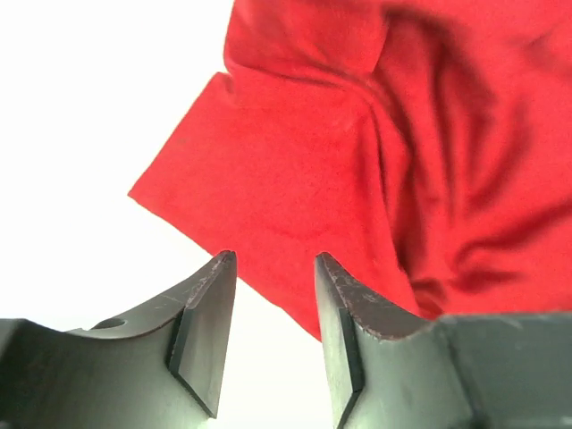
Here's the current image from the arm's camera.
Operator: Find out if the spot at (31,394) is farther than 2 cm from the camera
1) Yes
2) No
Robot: 1) Yes
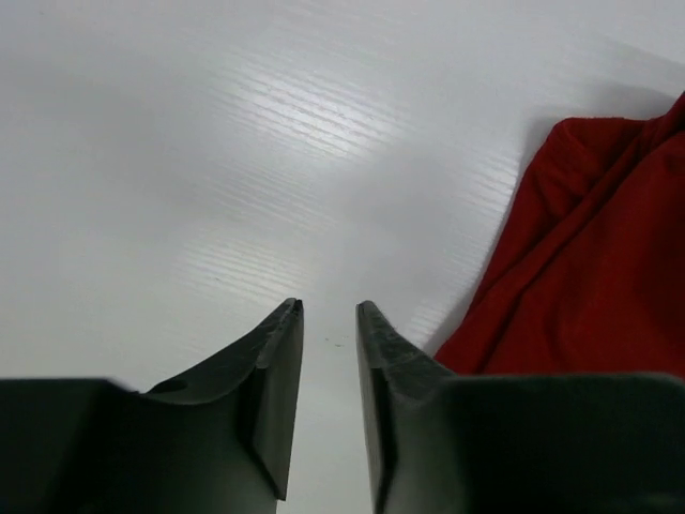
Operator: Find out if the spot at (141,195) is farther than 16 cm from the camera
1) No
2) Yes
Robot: 2) Yes
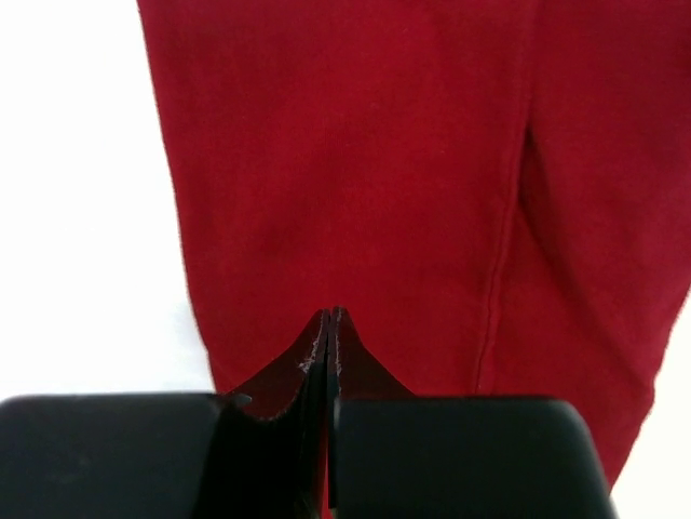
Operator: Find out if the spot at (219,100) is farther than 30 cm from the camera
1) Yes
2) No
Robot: 2) No
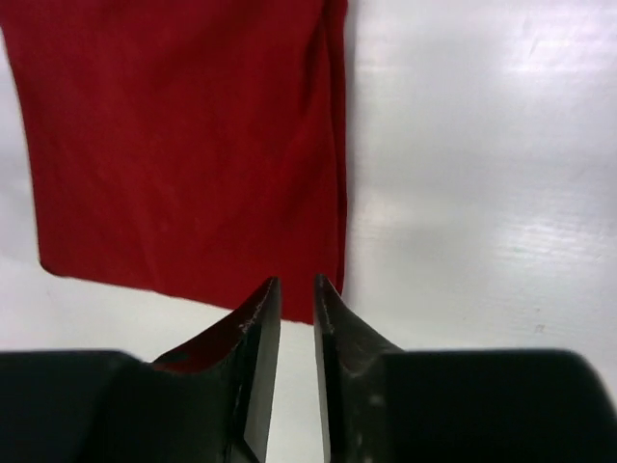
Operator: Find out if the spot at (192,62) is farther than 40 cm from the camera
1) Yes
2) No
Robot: 2) No
